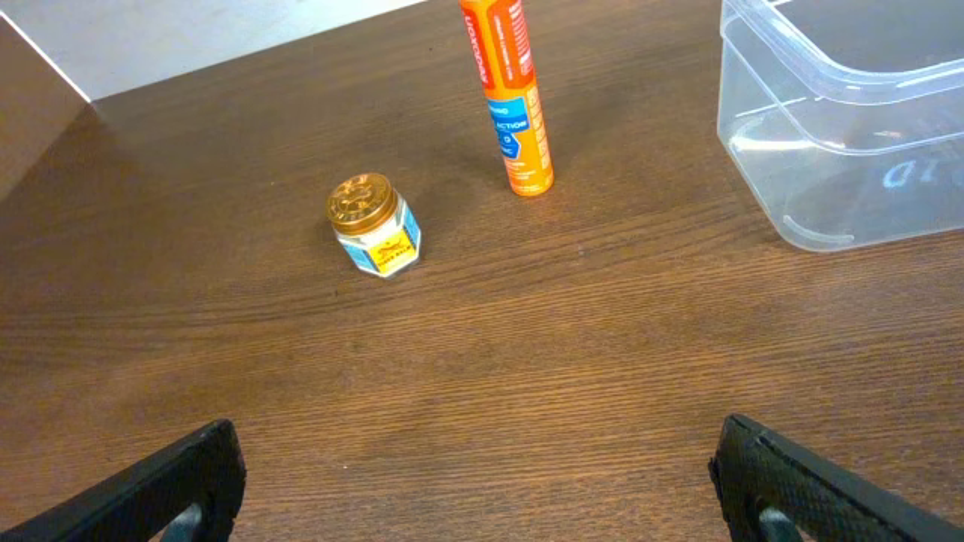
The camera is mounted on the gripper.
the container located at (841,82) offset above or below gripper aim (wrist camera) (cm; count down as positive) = -5.8
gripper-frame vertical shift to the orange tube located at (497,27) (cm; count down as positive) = -7.5
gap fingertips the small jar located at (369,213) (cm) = 18.8
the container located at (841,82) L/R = right
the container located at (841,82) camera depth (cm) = 16.3
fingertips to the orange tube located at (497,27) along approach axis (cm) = 18.1
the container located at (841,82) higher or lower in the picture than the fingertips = higher
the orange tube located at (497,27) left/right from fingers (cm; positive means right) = 0.7
